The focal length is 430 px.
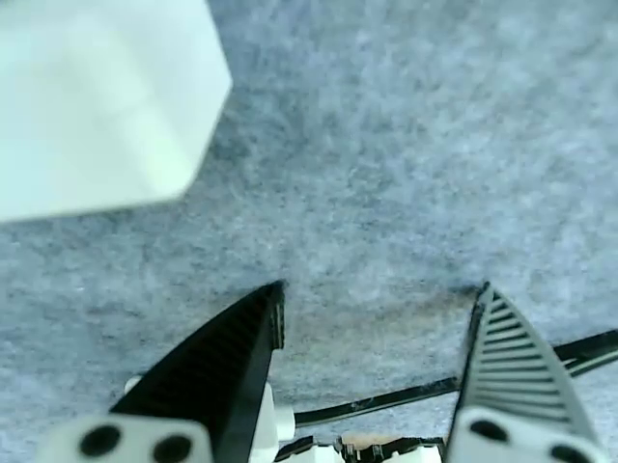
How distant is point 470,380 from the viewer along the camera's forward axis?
0.286 feet

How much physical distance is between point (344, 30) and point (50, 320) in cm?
11.0

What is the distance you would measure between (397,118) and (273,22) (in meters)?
0.028

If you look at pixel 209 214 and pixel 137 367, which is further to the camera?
pixel 137 367

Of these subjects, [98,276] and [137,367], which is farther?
[137,367]

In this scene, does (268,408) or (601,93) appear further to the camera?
(268,408)

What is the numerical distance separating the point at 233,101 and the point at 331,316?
0.244 ft

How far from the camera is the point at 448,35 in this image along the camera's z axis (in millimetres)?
69

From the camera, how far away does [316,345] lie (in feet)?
0.464

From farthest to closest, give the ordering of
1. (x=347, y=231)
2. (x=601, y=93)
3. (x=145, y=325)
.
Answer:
(x=145, y=325)
(x=347, y=231)
(x=601, y=93)

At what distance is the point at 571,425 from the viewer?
7.6cm

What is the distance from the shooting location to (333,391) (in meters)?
0.168

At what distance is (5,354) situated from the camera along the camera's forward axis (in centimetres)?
13.4

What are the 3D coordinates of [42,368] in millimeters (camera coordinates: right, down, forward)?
(-87, 45, 143)

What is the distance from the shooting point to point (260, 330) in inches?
4.15

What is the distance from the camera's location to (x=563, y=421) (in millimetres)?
77

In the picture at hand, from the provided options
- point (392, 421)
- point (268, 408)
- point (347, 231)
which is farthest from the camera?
point (392, 421)

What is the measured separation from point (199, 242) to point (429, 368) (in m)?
0.100

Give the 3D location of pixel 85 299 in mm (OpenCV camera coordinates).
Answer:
(-59, 18, 116)

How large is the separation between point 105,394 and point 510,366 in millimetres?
139

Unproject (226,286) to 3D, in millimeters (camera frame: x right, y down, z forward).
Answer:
(-22, 14, 115)

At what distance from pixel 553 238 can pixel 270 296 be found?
7.2cm

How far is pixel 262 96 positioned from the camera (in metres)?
0.075
